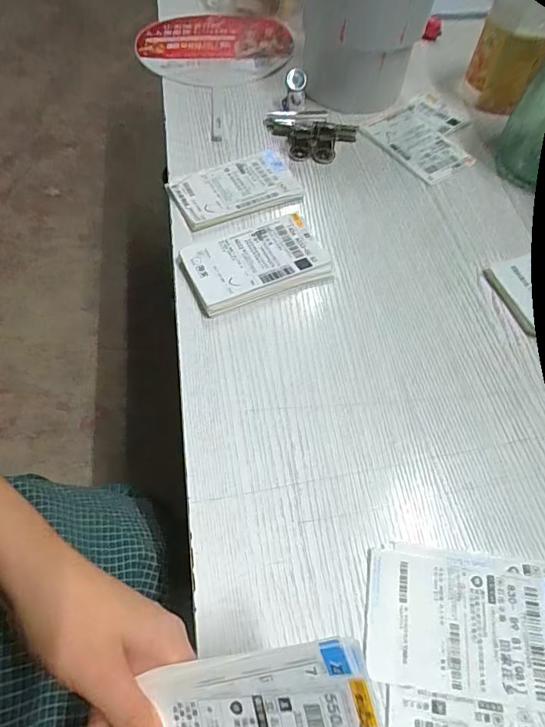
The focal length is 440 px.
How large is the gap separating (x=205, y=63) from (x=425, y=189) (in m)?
0.379

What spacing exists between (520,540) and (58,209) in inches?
59.73

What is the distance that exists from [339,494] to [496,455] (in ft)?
0.434

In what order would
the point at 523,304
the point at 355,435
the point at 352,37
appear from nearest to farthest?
the point at 355,435 < the point at 523,304 < the point at 352,37

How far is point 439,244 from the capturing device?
46.5 cm

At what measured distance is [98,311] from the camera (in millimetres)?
1220

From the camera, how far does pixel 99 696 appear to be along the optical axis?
209 mm

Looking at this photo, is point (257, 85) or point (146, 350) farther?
point (146, 350)

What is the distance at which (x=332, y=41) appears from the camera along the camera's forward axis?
20.57 inches

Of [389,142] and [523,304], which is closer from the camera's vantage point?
[523,304]

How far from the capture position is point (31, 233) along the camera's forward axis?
1.311 meters

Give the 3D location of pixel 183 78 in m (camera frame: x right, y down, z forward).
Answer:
(-0.124, -0.399, 0.616)

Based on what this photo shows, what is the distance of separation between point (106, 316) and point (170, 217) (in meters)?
0.818

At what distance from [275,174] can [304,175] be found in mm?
36

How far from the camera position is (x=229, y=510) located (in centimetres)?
32.3

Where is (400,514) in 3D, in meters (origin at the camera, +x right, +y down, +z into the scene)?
(0.094, 0.111, 0.324)

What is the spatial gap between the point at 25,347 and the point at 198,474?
997 mm

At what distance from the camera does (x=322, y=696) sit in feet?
0.634

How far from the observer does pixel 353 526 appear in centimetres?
31.9

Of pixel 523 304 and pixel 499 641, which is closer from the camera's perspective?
pixel 499 641

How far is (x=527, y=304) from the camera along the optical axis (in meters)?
0.418

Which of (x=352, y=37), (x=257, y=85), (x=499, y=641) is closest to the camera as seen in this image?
(x=499, y=641)

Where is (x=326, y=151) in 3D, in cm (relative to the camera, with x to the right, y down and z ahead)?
(6.6, -25.8, 53.6)
